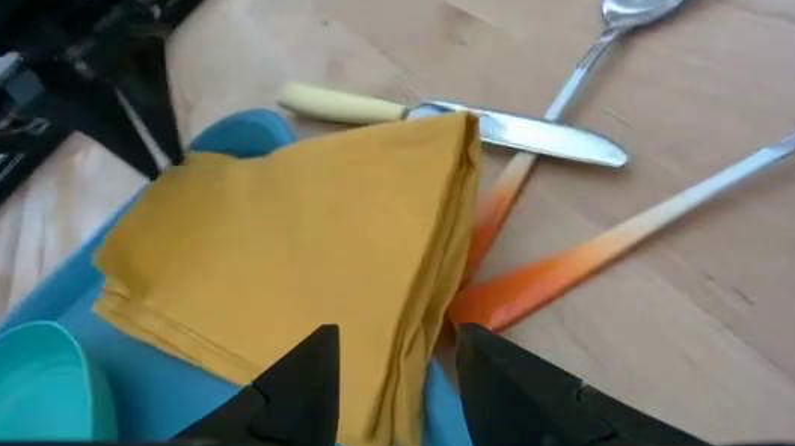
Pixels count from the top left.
You point straight at the spoon at pixel column 626, row 8 after moving 0.103 meters right and 0.082 meters up.
Pointing the fingers straight at the pale handle at pixel column 334, row 101 calls for a shift of 0.019 meters left and 0.042 meters up.
Moving straight along its axis, the tool tip reaches the level of the orange handle at pixel column 589, row 264 after 0.058 meters.
Relative to the gripper, the orange handle at pixel column 589, row 264 is on the right.
